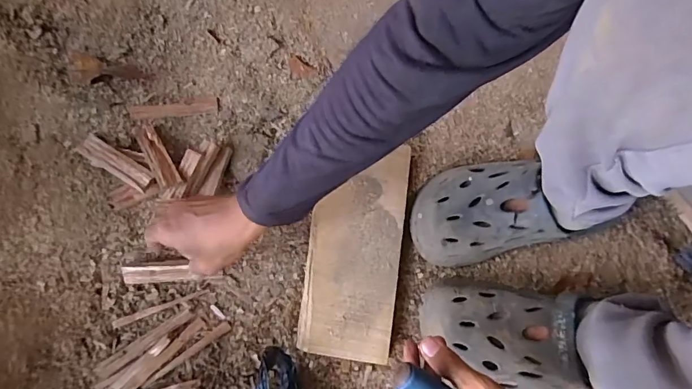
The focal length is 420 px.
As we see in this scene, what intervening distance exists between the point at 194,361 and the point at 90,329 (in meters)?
0.13

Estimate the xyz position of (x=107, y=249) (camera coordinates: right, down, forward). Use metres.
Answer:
(-0.293, 0.068, 0.511)

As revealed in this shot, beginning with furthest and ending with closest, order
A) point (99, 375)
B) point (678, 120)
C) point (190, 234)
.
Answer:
point (99, 375) > point (190, 234) > point (678, 120)

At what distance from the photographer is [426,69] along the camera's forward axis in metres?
0.32

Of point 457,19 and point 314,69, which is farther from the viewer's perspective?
point 314,69

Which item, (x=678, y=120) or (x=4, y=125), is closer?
(x=678, y=120)

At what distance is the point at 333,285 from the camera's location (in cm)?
48.5

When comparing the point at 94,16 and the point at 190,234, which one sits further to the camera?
the point at 94,16

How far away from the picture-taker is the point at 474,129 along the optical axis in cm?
59.3

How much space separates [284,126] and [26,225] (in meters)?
0.33

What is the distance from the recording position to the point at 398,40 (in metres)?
0.32

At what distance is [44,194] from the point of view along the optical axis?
0.52 metres

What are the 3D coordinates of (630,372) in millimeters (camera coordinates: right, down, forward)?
(200, 126, 294)

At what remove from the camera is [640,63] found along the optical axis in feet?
0.59

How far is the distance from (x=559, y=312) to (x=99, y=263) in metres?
0.53

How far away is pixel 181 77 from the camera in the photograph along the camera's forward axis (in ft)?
2.00

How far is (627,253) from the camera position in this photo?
555 millimetres

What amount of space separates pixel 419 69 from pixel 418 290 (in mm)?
295

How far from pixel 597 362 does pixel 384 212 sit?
0.855ft

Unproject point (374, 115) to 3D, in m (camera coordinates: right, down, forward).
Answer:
(0.024, -0.066, 0.344)

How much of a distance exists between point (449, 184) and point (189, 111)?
1.199 feet

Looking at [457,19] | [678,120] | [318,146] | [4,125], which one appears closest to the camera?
[678,120]

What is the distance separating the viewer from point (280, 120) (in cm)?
57.3
